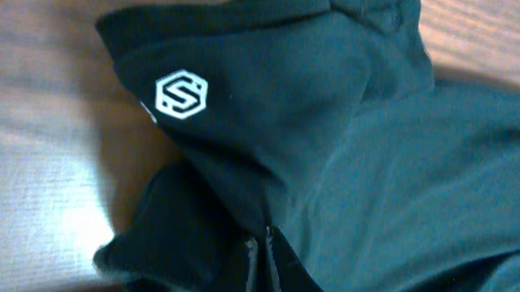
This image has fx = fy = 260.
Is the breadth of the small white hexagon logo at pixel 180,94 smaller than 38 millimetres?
yes

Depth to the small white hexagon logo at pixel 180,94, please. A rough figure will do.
approx. 12 centimetres

